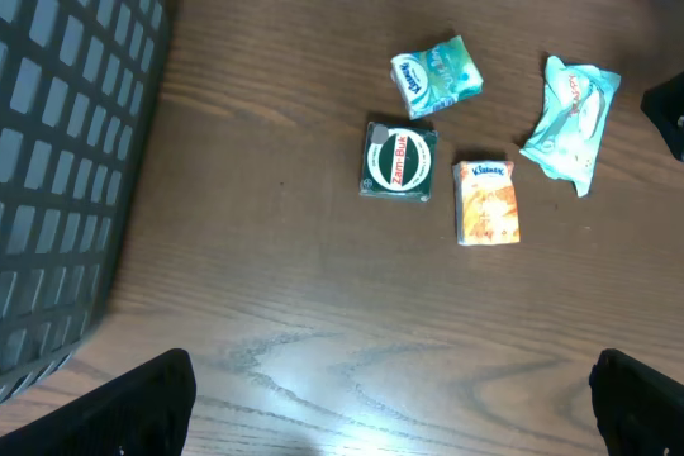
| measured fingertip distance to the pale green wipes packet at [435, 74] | 31 centimetres |
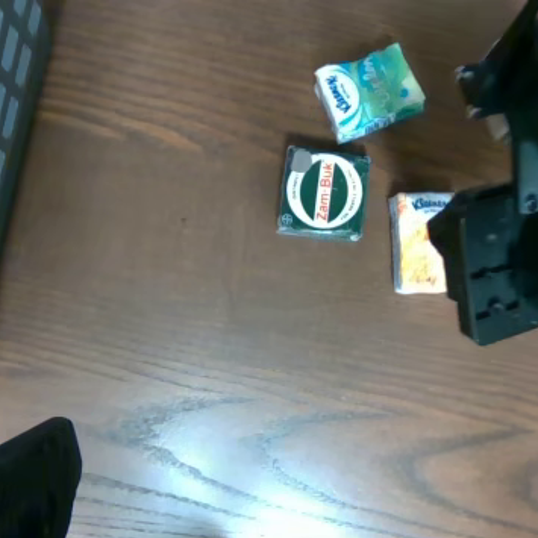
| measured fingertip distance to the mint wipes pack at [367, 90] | 31 centimetres |
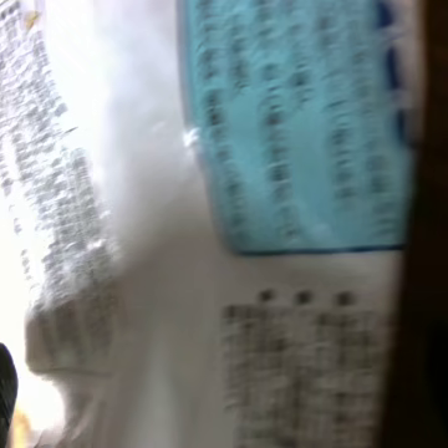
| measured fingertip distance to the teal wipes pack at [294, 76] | 7 centimetres |
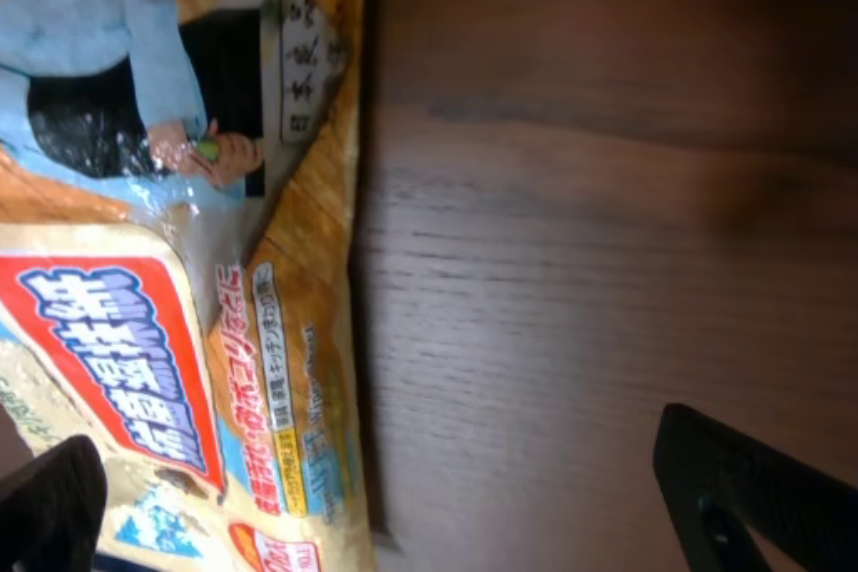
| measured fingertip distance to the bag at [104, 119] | 8 centimetres |
